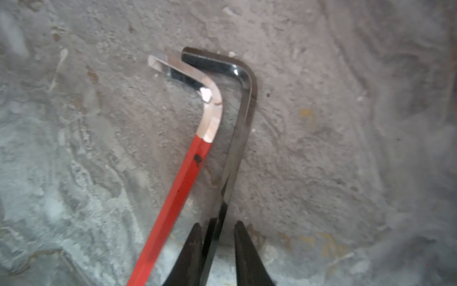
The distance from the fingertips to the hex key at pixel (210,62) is 9.2 centimeters.
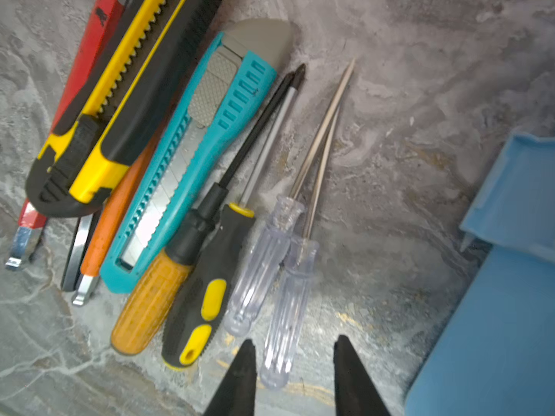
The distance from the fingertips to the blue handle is 11.1 centimeters.
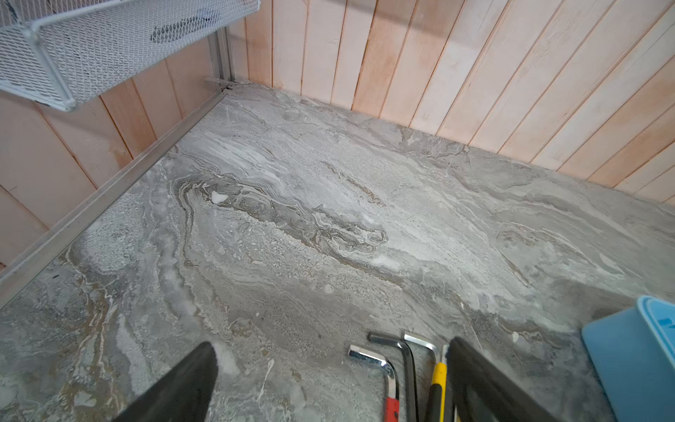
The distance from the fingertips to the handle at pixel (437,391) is 17.1 centimeters.
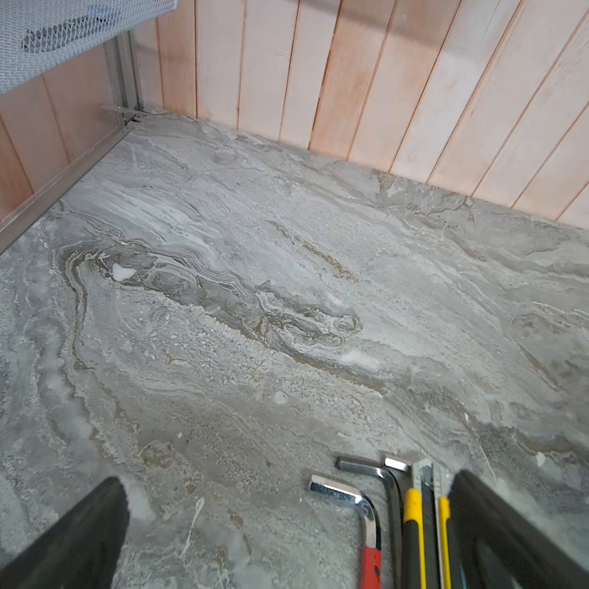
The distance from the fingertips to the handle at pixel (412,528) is 15.7 centimeters.
